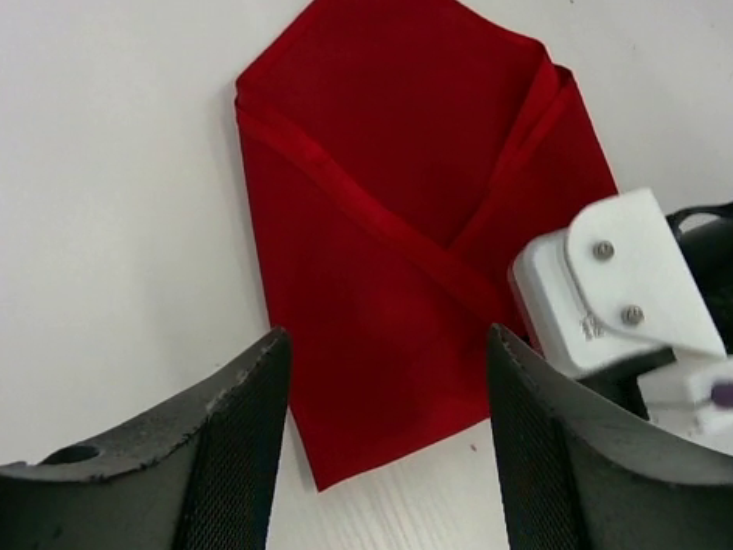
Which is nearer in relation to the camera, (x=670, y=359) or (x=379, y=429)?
(x=670, y=359)

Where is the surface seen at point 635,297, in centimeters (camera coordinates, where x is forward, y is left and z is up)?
(17.3, -7.8, -0.6)

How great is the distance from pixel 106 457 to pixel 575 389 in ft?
0.249

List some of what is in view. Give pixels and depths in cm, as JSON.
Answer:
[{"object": "napkin", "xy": [381, 168], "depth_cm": 36.0}]

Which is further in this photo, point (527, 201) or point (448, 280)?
point (527, 201)

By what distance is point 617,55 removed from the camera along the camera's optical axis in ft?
1.507

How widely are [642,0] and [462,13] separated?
18.3 centimetres

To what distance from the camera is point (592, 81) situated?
0.441 meters

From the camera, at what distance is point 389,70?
15.24 inches

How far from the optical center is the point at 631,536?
0.198 feet

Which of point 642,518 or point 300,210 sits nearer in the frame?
point 642,518

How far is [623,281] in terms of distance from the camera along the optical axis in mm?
173

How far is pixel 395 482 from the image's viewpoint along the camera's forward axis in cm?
29.9

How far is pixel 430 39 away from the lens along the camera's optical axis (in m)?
0.407

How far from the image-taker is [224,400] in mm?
101

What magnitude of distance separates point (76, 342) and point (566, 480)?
0.837 ft

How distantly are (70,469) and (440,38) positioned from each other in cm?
39.6

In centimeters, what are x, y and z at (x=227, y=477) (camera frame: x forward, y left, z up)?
(9.9, 2.2, -3.2)
